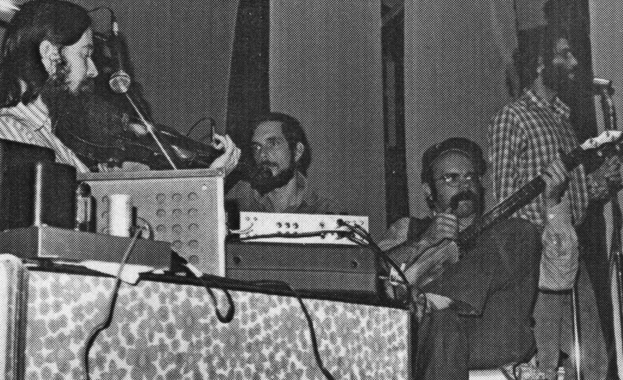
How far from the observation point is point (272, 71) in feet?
9.11

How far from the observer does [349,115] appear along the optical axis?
2.83 metres

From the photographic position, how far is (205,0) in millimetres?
2694

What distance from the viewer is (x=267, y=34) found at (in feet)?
9.18

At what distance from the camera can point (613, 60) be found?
10.4 feet

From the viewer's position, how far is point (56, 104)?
240 centimetres

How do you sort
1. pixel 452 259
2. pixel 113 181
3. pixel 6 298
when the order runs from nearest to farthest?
pixel 6 298
pixel 113 181
pixel 452 259

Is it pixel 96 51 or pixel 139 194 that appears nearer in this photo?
pixel 139 194

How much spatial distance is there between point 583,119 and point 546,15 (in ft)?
1.35

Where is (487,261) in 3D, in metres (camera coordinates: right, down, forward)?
(0.59, 0.24, 2.86)

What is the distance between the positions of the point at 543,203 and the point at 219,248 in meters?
1.76

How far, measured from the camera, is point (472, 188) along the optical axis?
116 inches

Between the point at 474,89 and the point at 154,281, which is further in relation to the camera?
the point at 474,89

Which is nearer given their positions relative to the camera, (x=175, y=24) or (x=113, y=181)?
(x=113, y=181)

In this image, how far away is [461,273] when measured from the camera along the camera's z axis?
2.84 m

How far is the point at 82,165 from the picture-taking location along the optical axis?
2407 millimetres

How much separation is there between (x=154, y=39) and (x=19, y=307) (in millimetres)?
1740

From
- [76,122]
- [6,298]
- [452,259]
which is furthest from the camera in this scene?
[452,259]

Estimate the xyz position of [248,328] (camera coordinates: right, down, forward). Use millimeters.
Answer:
(-87, 193, 1185)

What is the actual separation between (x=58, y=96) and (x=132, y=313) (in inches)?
58.4

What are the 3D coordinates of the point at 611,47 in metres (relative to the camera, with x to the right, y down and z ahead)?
(1.11, -0.53, 3.18)

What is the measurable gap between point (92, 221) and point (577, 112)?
216cm

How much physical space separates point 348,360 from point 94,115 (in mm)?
1398
